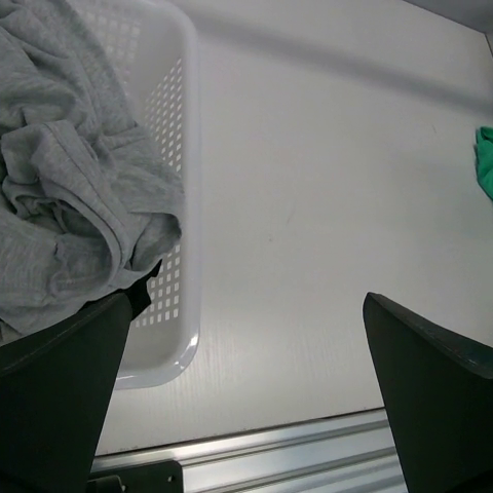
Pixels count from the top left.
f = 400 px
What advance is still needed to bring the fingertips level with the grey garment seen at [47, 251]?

0.079 meters.

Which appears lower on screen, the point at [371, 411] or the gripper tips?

The point at [371, 411].

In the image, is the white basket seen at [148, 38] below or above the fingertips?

Above.

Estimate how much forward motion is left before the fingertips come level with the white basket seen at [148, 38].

0.332 meters.

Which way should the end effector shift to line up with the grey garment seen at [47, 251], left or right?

Left.

